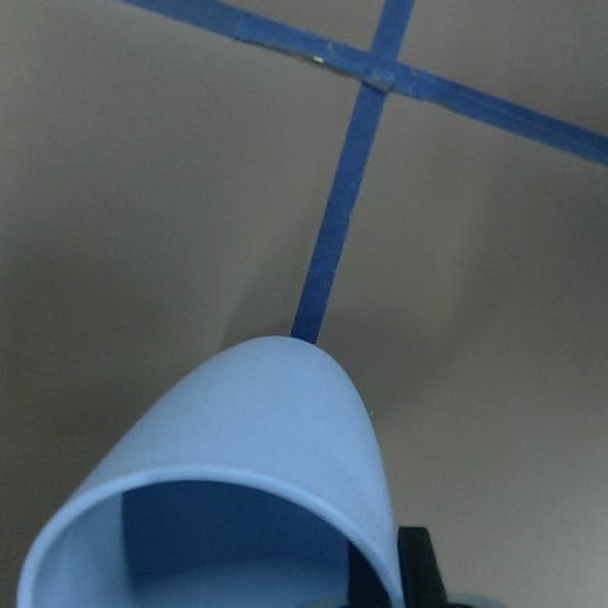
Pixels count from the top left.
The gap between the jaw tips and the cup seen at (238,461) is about 6.2 centimetres.
